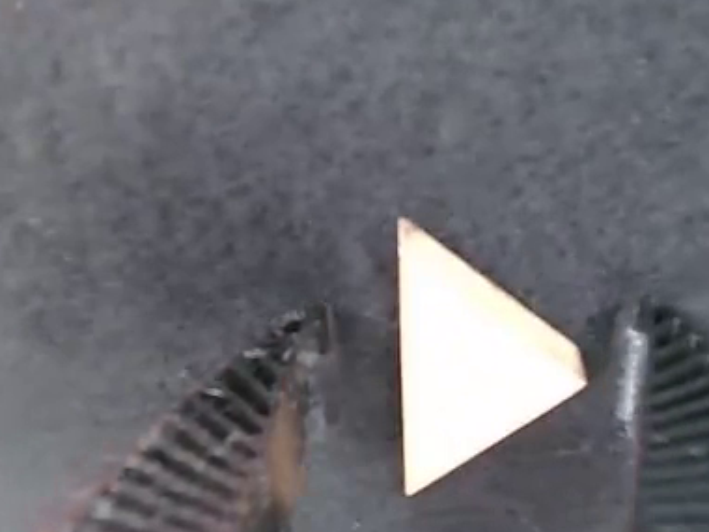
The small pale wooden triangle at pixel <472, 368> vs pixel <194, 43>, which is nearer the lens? pixel <194, 43>
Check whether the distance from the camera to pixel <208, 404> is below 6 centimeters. nope
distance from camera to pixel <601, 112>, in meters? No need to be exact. around 0.10 meters
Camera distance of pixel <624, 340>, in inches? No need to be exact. around 4 inches
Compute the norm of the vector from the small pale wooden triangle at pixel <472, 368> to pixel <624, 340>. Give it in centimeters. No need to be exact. around 2 centimeters
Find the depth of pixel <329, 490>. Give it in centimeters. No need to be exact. around 14 centimeters
